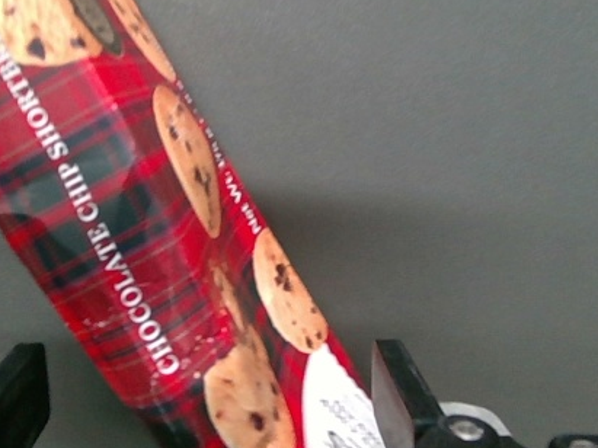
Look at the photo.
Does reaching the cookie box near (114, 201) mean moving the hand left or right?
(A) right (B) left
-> (B)
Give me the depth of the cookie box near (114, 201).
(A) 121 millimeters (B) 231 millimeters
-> (A)
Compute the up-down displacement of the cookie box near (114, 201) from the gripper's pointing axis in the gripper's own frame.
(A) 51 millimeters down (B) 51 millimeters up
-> (B)
